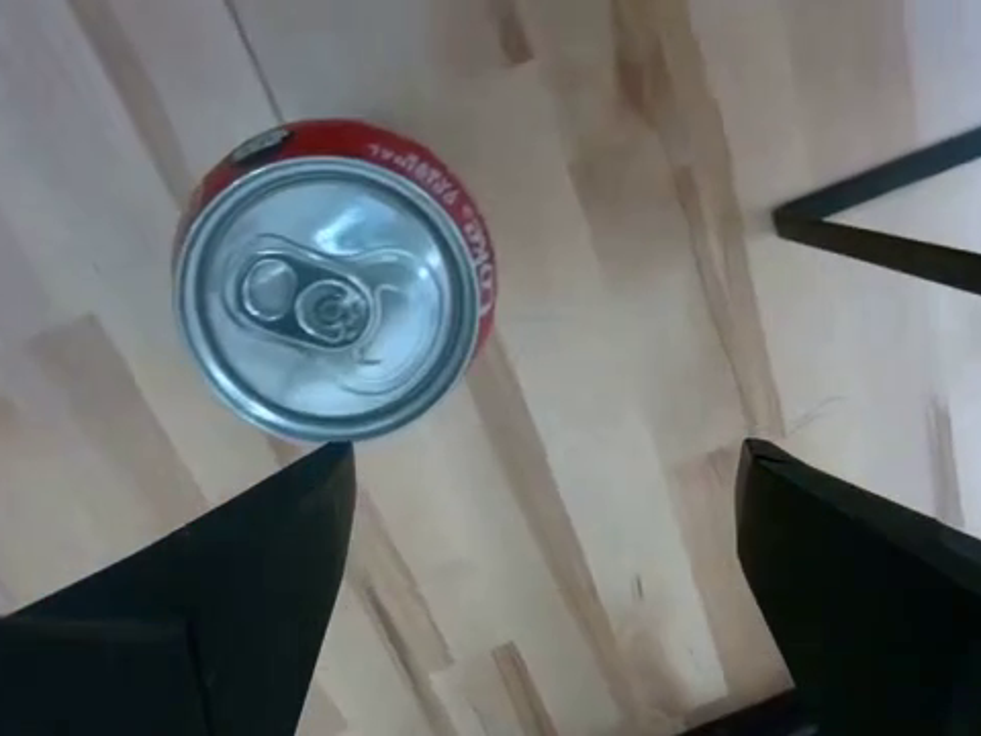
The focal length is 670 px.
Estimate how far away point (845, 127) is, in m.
0.25
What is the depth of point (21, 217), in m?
0.22
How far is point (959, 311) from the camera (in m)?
0.28
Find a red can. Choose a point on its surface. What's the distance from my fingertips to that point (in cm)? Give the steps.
Where the fingertips would meet: pixel (554, 479), depth: about 10.9 cm
Red can: pixel (332, 277), depth: about 11.9 cm
Ahead = object depth - fingertip depth = 11.9 - 10.9 = 1.0 cm
Right of the fingertips: about -3.9 cm
Down from the fingertips: about -3.4 cm
Straight-line distance = sqrt(ahead^2 + right^2 + down^2) = sqrt(1.0^2 + (-3.9)^2 + (-3.4)^2) = 5.3 cm
